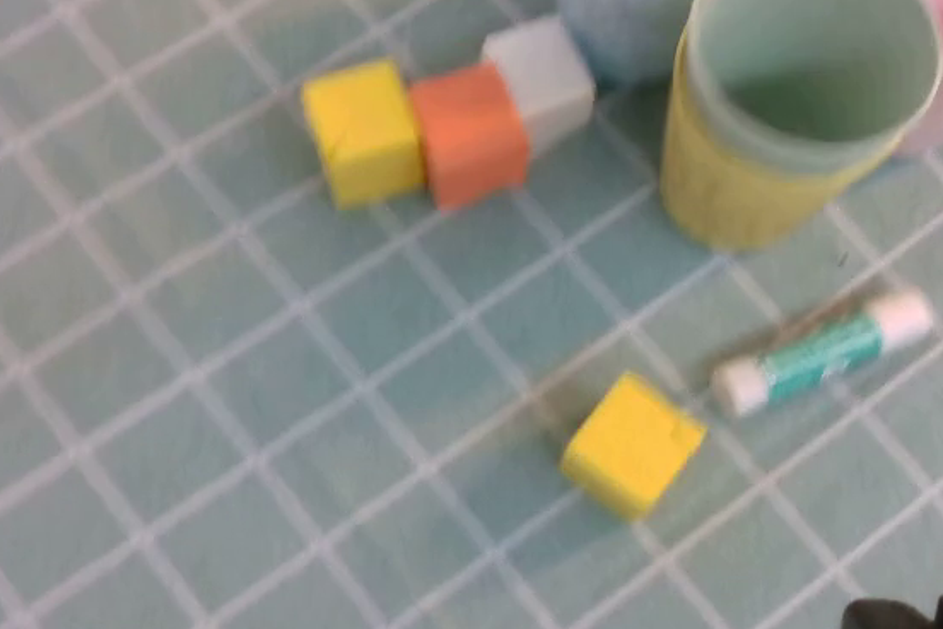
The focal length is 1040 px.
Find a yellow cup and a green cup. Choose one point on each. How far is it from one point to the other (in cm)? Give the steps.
Yellow cup: at (730, 204), depth ≈ 36.3 cm
Green cup: at (808, 81), depth ≈ 37.6 cm
Difference in the image plane ≈ 5.5 cm
Depth difference = 37.6 - 36.3 = 1.3 cm
Total distance = sqrt(difference in the image plane^2 + depth difference^2) = sqrt(5.5^2 + 1.3^2) = 5.7 cm
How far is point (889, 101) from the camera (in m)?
0.341
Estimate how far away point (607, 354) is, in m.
0.393
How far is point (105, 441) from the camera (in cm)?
37.5
